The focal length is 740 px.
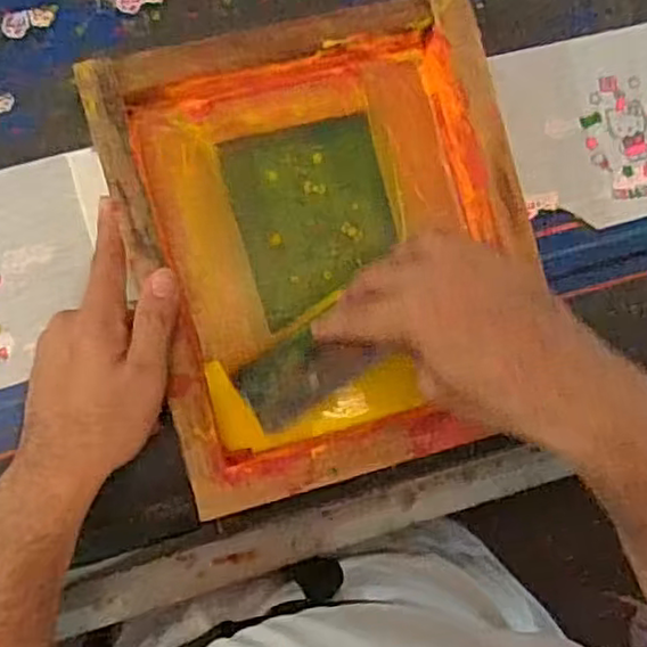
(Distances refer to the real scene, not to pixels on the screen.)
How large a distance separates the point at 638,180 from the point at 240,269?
29.6 cm

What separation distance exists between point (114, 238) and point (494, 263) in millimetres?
223

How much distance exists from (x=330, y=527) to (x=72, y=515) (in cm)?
17.9

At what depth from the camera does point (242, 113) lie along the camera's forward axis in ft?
1.636

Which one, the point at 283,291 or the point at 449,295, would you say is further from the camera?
the point at 283,291

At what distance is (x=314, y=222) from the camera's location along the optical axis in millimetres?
508

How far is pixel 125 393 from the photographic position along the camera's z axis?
0.409 meters

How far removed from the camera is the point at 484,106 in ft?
1.562

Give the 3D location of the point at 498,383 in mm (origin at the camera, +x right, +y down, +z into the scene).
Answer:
(83, 28, 356)

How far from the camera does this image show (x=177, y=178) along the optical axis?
0.495 metres

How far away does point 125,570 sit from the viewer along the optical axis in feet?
1.596

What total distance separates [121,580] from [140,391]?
157 mm

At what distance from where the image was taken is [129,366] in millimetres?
410

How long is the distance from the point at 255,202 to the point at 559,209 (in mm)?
218

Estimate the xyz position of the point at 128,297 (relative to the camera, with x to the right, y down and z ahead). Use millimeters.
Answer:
(-116, -15, 441)

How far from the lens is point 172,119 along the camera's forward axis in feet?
1.616

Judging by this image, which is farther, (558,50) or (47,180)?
(558,50)

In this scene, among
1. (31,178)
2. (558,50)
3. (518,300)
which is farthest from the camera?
(558,50)

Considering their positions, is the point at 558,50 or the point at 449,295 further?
the point at 558,50

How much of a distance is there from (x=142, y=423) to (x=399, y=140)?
0.857 ft

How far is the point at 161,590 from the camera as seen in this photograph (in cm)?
49.5

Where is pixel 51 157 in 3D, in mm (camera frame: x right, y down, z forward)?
(-178, -109, 484)

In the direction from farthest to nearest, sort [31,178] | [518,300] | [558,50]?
[558,50], [31,178], [518,300]
